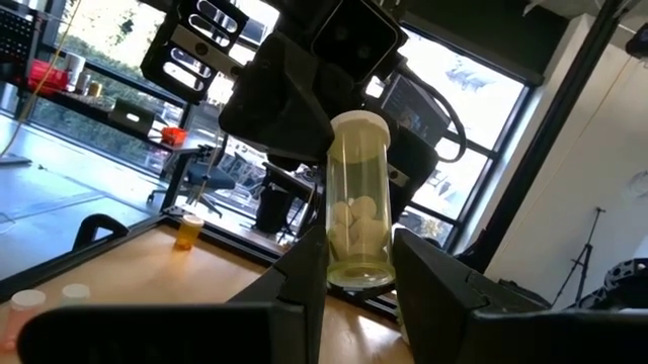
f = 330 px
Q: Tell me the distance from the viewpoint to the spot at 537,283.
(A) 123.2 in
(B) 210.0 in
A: A
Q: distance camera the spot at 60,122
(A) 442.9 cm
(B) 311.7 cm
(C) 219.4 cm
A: B
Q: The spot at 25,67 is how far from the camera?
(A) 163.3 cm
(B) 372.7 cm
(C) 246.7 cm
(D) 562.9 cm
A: C
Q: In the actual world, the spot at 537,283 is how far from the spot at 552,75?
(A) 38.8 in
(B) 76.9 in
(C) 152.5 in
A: B
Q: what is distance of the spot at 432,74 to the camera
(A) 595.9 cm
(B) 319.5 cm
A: B
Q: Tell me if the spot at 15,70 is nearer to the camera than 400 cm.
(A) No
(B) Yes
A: B
